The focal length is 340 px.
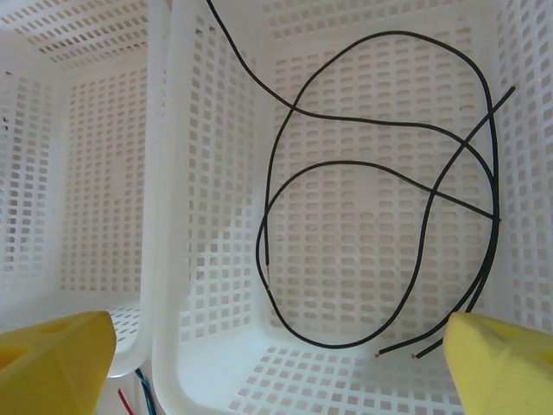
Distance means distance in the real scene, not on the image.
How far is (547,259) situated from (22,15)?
1.649ft

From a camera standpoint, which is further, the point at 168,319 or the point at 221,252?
the point at 221,252

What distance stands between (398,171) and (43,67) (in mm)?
422

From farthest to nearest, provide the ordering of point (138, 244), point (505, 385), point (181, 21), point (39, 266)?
point (39, 266) > point (138, 244) > point (181, 21) > point (505, 385)

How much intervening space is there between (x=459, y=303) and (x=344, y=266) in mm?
90

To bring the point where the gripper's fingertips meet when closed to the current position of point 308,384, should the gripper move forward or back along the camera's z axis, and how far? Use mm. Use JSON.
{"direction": "forward", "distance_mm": 145}

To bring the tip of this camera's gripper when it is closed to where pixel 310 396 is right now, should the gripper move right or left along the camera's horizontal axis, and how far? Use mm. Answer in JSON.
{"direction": "right", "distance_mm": 23}

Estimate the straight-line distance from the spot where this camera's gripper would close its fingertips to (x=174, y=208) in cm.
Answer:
16.6

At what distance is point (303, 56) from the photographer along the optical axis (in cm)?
32.0

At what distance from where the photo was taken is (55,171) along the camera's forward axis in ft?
1.355

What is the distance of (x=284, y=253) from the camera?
30.7 centimetres

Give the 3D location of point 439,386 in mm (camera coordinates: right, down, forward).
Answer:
(111, 121, 228)

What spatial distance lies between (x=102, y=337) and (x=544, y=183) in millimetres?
244

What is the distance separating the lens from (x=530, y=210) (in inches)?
8.57

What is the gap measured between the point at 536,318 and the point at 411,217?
0.102 meters

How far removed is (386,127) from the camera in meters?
0.287

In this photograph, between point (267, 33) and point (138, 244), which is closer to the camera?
point (267, 33)

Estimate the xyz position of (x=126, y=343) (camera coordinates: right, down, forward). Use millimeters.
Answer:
(-114, 105, 259)

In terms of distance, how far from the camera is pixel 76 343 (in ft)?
0.260

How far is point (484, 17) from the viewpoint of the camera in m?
0.264

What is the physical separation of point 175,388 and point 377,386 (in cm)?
13.6

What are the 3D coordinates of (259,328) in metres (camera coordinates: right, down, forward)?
(-0.013, 0.108, 0.302)

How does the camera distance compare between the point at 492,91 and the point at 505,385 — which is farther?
the point at 492,91

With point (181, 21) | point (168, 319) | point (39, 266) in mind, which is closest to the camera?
point (168, 319)

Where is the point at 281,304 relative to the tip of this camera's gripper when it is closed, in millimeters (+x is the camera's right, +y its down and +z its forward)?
(4, 53, 208)

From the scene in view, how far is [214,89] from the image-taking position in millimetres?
277

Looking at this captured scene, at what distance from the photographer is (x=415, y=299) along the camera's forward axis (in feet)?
0.870
